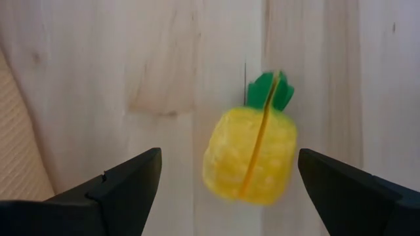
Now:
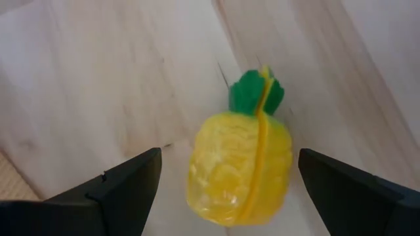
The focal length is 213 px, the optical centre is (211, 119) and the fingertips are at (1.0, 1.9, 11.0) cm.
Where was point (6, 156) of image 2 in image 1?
[6, 59]
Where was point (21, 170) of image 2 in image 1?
[20, 80]
